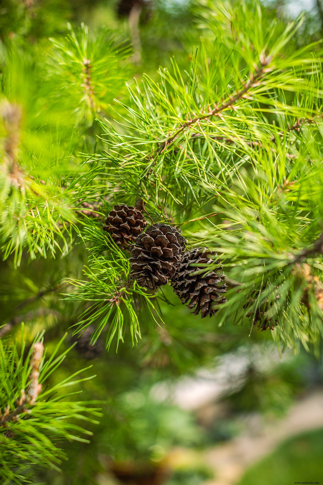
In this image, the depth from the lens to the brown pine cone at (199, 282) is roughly 23.8 centimeters.
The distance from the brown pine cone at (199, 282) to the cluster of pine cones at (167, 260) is 2.8 centimeters.
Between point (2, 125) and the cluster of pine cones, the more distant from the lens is the cluster of pine cones.
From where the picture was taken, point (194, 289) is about 23.9 centimeters away.
